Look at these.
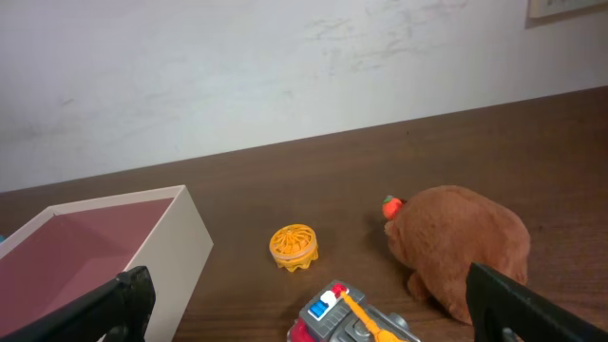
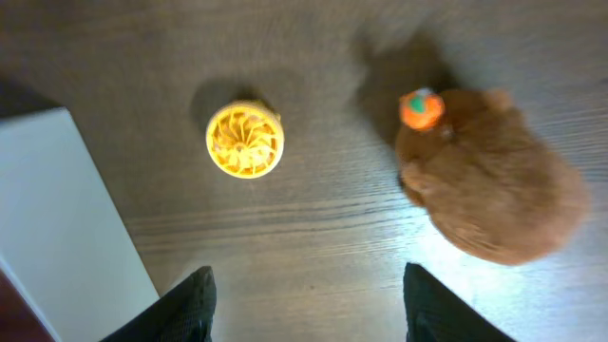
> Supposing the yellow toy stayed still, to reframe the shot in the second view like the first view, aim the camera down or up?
up
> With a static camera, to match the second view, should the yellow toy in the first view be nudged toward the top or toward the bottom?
toward the top
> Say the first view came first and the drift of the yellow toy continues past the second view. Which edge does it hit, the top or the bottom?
the top
